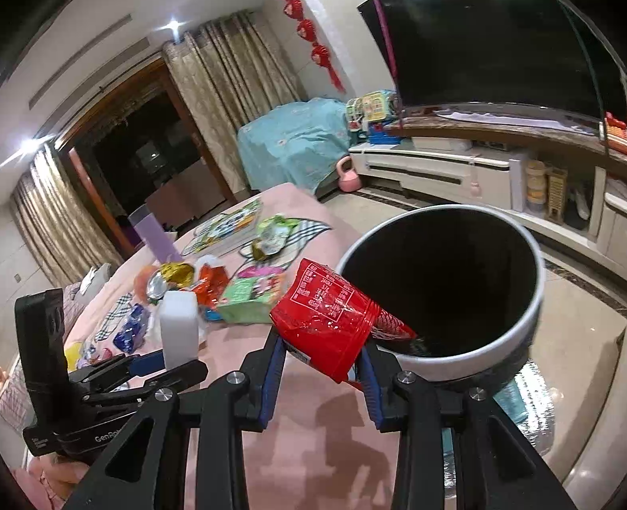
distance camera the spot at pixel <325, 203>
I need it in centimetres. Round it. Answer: Maybe 183 centimetres.
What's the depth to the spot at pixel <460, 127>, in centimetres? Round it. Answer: The camera is 77 centimetres from the spot at pixel <460, 127>.
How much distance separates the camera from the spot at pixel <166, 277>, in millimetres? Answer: 318 millimetres.
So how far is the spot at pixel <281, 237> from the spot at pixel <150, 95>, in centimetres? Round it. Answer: 351 centimetres or so.
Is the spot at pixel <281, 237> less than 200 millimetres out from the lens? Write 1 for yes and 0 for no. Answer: 0
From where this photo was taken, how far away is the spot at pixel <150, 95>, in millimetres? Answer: The spot at pixel <150, 95> sits about 2217 millimetres away.
